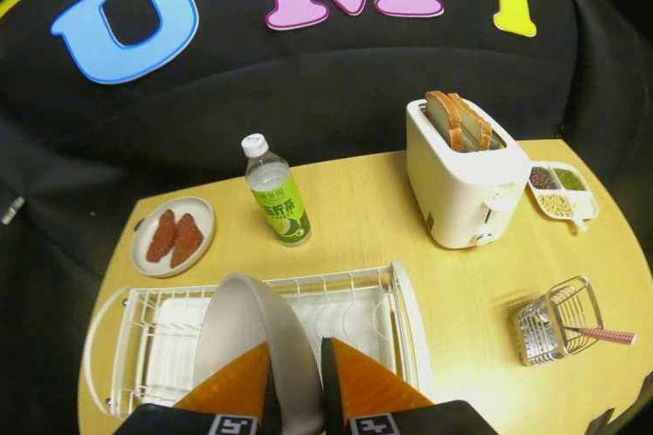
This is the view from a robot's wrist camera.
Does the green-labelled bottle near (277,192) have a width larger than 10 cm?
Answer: No.
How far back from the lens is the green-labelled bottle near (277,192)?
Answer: 36.4 cm.
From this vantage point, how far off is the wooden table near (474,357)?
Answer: 29.2 cm.
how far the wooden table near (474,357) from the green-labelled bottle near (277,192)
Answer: 36.5 cm.
